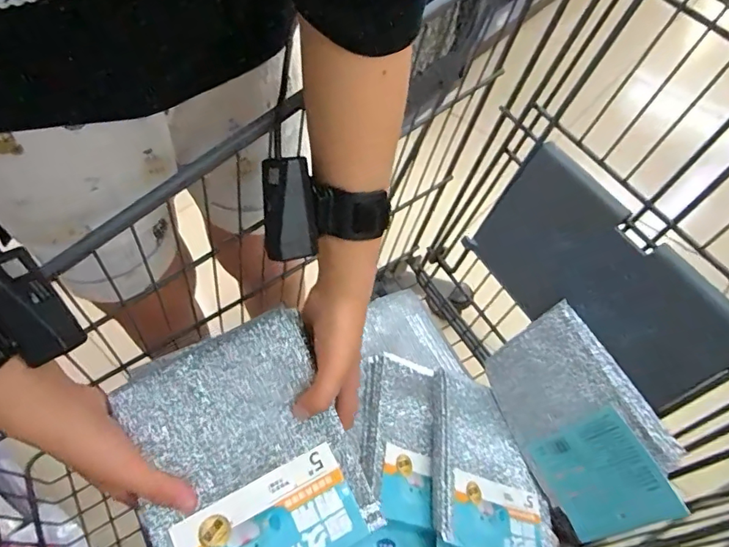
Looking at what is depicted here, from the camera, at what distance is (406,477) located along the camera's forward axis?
497 millimetres

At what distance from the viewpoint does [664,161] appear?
449 mm

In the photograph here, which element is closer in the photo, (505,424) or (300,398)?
(300,398)

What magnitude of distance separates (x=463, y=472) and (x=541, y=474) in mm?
99

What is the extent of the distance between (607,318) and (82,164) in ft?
1.681

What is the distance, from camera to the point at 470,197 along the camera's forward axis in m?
0.611

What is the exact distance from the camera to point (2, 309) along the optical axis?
28.7cm

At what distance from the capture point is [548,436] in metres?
0.519

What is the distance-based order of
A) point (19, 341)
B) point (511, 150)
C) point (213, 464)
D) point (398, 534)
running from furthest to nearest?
1. point (511, 150)
2. point (398, 534)
3. point (213, 464)
4. point (19, 341)

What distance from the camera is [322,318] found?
37.8cm

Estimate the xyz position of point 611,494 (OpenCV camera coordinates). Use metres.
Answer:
(0.241, 0.216, 0.474)

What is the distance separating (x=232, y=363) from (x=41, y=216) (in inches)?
8.96

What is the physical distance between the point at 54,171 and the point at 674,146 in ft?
1.780

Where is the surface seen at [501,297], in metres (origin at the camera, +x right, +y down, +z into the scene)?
(0.166, 0.029, 0.592)

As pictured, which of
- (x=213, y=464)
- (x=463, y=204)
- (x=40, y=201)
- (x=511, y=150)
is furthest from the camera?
(x=463, y=204)

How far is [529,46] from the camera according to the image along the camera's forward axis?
51.6cm

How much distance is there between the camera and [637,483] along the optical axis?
0.451m

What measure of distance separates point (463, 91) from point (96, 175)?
1.209ft

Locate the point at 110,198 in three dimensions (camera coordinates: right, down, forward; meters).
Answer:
(-0.231, -0.068, 0.445)

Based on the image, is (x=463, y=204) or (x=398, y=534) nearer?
(x=398, y=534)

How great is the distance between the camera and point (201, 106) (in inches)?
17.15

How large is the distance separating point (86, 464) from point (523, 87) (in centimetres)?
51.8

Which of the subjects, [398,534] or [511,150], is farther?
[511,150]
